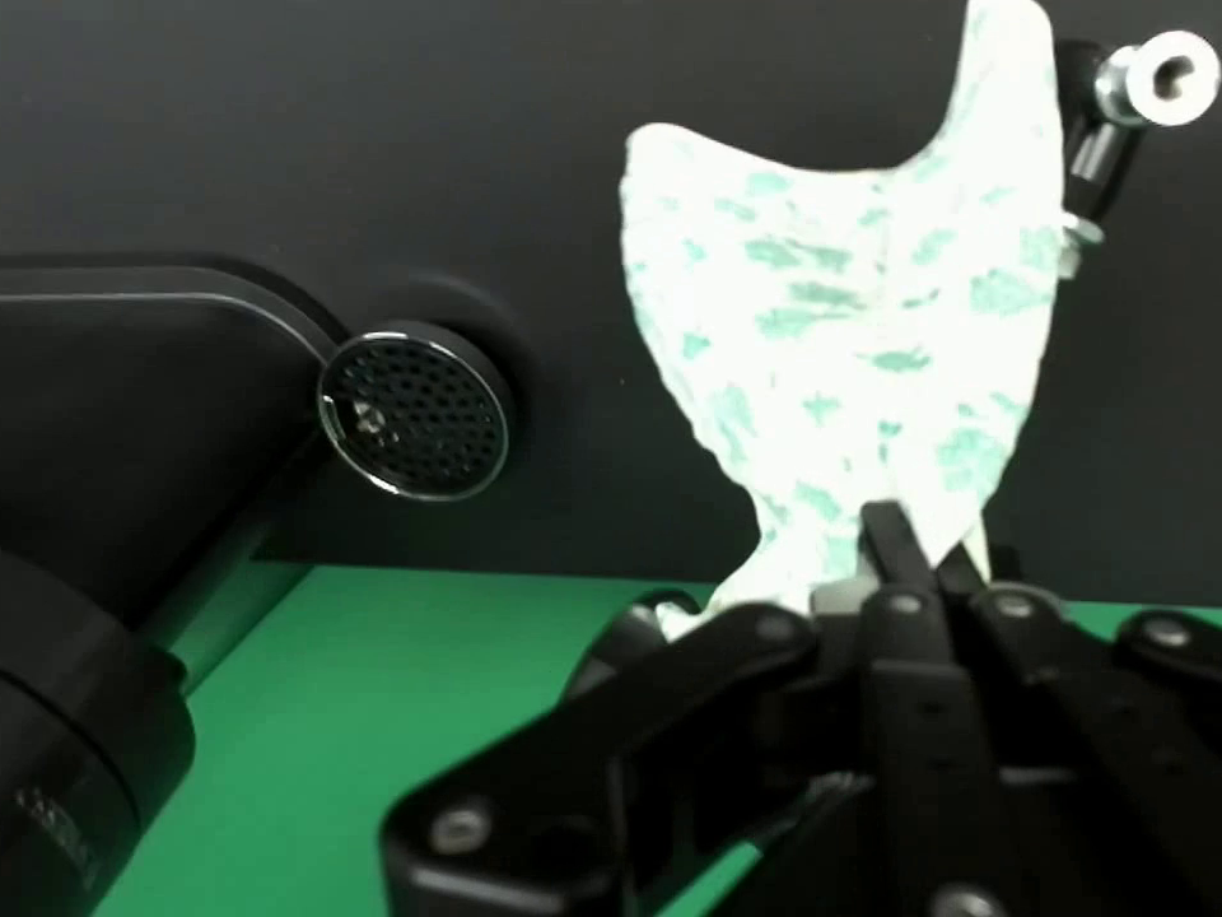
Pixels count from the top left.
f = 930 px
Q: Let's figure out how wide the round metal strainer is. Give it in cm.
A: 8.9
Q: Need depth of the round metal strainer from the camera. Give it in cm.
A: 43.1
